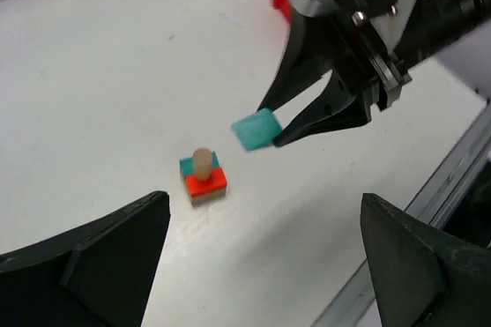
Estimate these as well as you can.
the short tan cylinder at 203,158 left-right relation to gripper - Left.
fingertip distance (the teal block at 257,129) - 13.4 centimeters.
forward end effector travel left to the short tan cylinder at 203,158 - 18.6 centimeters.
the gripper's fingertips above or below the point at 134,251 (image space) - Above.
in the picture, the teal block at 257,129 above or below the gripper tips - Above.
